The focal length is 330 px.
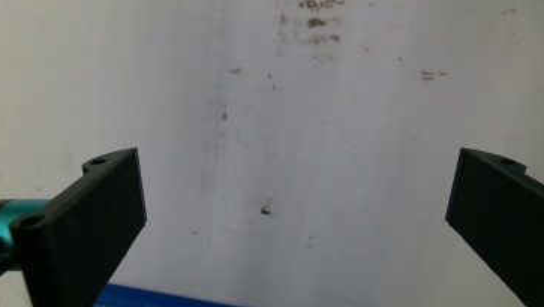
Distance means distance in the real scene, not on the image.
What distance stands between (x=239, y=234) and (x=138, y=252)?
8.3cm

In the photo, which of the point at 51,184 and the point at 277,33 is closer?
the point at 277,33

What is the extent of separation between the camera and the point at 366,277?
0.248 metres

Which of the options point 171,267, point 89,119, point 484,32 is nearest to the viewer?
point 484,32

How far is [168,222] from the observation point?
249 millimetres

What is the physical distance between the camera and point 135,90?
0.745 ft

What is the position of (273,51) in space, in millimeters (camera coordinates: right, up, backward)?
(1, 67, -215)

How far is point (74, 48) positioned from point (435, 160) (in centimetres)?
26.2

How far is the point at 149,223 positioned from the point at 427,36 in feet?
0.777

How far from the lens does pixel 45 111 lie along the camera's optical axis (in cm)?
23.5

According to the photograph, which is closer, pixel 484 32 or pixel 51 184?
pixel 484 32

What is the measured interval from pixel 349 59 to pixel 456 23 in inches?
2.69

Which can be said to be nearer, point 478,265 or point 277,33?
point 277,33

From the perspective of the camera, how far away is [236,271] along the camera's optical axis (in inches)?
10.02

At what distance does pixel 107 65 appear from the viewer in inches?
8.83

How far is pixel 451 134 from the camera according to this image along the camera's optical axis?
22.0 centimetres

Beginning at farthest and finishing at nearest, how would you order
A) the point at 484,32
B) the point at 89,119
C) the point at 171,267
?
the point at 171,267, the point at 89,119, the point at 484,32

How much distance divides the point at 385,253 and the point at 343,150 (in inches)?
3.37

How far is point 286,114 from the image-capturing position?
0.224 meters

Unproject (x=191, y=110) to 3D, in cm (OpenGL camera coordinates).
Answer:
(-5.7, 3.1, -22.7)

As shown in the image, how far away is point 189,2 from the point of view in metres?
0.211

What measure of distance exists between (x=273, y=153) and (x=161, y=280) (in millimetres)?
141

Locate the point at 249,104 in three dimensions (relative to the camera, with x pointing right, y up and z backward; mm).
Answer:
(-16, 34, -224)
